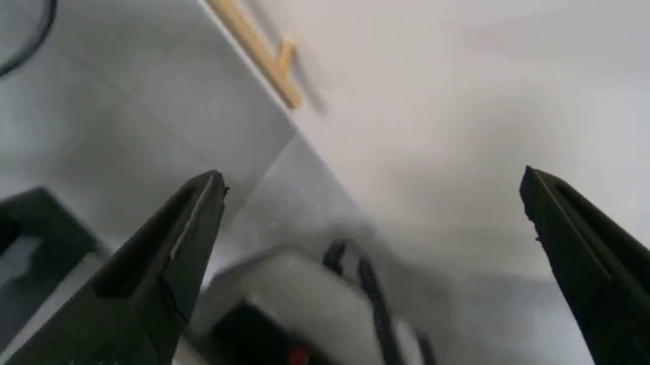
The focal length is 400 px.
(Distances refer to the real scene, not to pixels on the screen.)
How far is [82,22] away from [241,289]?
49.9 centimetres

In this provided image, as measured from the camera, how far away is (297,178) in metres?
1.01

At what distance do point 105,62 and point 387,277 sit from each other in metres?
0.66

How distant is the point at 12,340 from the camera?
0.42 metres

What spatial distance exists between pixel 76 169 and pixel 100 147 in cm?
5.6

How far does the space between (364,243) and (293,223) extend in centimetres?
20.1

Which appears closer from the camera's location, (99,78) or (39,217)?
(39,217)

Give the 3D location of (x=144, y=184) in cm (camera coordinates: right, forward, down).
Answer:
(-37.6, 84.1, 0.5)

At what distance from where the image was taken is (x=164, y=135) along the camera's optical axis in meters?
0.82

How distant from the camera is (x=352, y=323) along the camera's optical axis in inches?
22.85

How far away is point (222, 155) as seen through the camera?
93.7cm

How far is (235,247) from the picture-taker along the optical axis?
1037 mm

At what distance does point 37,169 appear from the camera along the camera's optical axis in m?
0.70

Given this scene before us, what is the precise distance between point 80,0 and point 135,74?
0.14m

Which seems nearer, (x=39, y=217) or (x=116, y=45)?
(x=39, y=217)

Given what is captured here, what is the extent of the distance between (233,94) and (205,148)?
13.6 centimetres

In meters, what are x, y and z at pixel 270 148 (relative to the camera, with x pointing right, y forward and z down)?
(-0.139, 1.026, -0.086)

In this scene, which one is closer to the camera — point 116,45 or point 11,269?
point 11,269

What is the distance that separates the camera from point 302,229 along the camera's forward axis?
95.0 cm

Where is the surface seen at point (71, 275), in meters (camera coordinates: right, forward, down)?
(-0.274, 0.438, 0.101)

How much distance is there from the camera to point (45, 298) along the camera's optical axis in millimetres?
434
